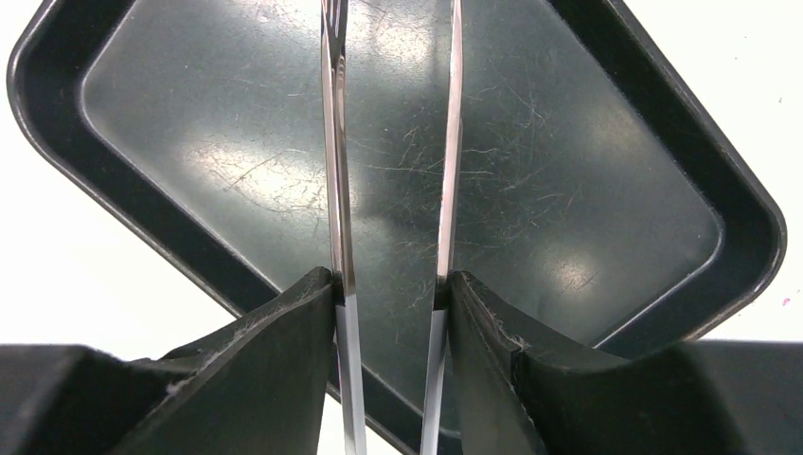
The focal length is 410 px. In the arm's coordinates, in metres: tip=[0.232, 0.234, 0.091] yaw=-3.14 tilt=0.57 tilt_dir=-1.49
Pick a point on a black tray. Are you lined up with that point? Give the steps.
Black tray: pixel (623, 231)
Going straight down, the gripper lands at: (400, 214)
Gap right in the picture ≈ 0.126 m
Gap up in the picture ≈ -0.009 m
Picture right, in the arm's axes = (cos(yaw), sin(yaw)) = (cos(-3.14), sin(-3.14)) = (-1.000, -0.002)
Picture up, in the arm's axes = (-sin(yaw), cos(yaw)) = (0.002, -1.000)
Move = gap right · picture right + gap up · picture up = 0.126 · (-1.000, -0.002) + (-0.009) · (0.002, -1.000) = (-0.126, 0.009) m
Goal = tip + move = (0.232, 0.234) + (-0.126, 0.009) = (0.106, 0.243) m
Distance to move = √((-0.126)² + 0.009²) = 0.126 m
Lined up (within 0.02 m)? 0.126 ≥ 0.02, so no
